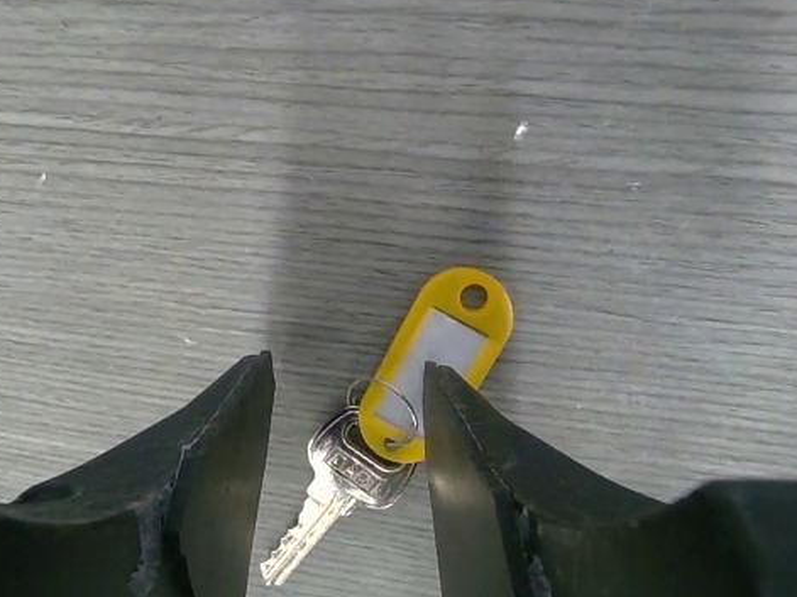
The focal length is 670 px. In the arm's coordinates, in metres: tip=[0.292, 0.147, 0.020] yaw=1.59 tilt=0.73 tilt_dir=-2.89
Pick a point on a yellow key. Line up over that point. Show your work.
Yellow key: pixel (461, 318)
Where the gripper would land: (351, 371)
Gap right in the picture ~ 0.025 m
Gap up in the picture ~ 0.015 m
Picture right, in the arm's axes = (cos(yaw), sin(yaw)) = (cos(1.59), sin(1.59)) = (-0.019, 1.000)
Picture up, in the arm's axes = (-sin(yaw), cos(yaw)) = (-1.000, -0.019)
Move = gap right * picture right + gap up * picture up = 0.025 * (-0.019, 1.000) + 0.015 * (-1.000, -0.019) = (-0.015, 0.025) m
Goal = tip + move = (0.292, 0.147) + (-0.015, 0.025) = (0.277, 0.172) m
Distance to move = sqrt((-0.015)**2 + 0.025**2) = 0.029 m
Lined up before the move (within 0.02 m)? 0.029 >= 0.02, so no
